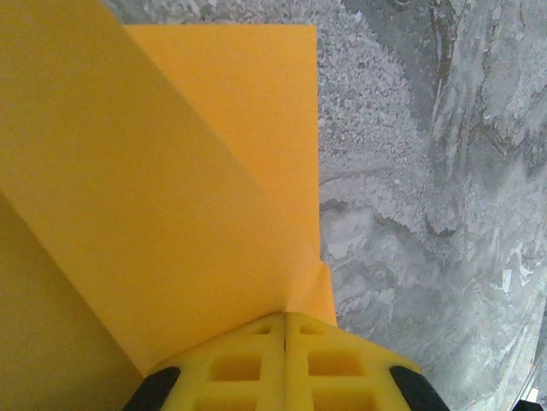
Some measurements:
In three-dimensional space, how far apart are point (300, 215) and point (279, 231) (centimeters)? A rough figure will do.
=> 1
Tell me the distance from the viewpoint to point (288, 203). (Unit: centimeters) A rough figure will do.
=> 9
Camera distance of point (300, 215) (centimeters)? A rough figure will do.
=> 9
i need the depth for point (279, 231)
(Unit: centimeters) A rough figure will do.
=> 8
